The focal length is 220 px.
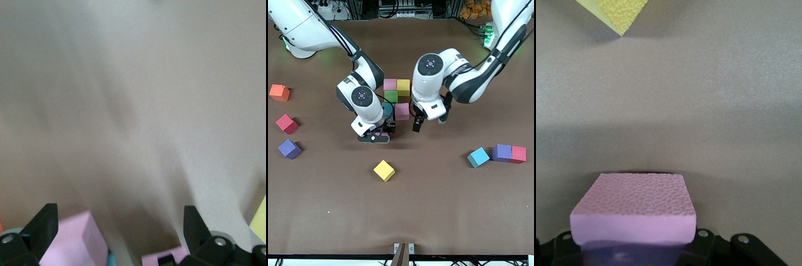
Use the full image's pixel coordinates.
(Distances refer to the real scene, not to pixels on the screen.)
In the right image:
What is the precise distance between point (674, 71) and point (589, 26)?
0.072m

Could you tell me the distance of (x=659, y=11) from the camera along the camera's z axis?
158mm

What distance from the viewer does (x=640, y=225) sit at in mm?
100

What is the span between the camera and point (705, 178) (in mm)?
171

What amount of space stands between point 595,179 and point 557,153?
3.8 centimetres

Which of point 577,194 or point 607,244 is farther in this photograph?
point 577,194

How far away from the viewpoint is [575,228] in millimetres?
99

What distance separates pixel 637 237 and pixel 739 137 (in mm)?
106

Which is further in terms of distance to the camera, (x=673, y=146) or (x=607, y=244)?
(x=673, y=146)

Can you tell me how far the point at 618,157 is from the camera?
0.558ft

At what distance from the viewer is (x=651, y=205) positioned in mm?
108

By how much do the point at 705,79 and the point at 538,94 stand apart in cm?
13.3

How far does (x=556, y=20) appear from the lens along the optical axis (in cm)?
15.6

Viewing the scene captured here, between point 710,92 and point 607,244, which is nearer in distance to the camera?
point 607,244

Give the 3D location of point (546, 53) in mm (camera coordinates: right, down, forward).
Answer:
(-96, -62, 160)

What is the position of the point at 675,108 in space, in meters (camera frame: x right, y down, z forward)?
(0.005, -0.019, 0.166)

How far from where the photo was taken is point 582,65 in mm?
162
